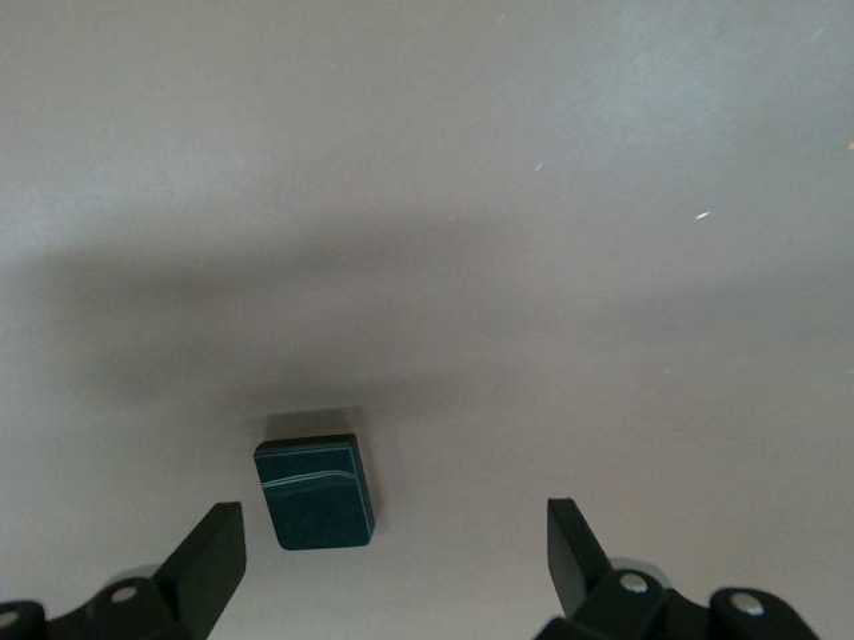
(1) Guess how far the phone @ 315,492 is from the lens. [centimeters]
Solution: 36.1 cm, roughly.
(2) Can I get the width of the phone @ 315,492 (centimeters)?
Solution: Maybe 7.3 cm.
